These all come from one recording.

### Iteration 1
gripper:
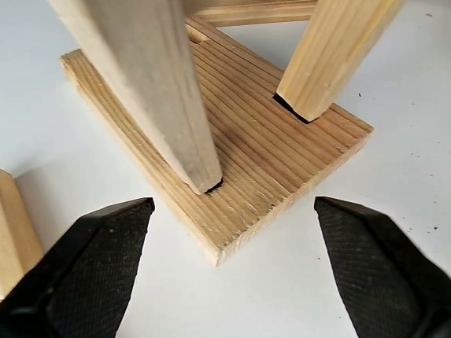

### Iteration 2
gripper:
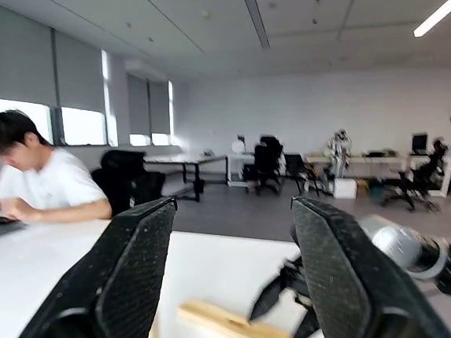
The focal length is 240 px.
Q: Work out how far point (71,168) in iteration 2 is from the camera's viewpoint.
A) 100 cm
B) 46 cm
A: A
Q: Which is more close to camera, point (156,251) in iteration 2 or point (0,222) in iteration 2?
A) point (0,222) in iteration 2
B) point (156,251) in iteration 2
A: B
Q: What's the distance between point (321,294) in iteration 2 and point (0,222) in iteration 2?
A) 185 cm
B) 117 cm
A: B
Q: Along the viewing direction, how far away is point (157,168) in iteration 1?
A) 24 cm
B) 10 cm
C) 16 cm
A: C
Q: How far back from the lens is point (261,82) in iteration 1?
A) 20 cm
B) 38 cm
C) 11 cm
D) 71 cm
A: A
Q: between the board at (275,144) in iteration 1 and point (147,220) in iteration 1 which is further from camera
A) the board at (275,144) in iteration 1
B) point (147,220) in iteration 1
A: A
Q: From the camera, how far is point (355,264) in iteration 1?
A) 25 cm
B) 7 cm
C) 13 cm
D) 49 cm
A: B
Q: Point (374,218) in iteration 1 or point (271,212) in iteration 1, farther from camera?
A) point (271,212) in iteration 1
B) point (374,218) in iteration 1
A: A
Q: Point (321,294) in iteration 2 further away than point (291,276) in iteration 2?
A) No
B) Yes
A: A
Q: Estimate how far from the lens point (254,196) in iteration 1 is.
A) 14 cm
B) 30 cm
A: A
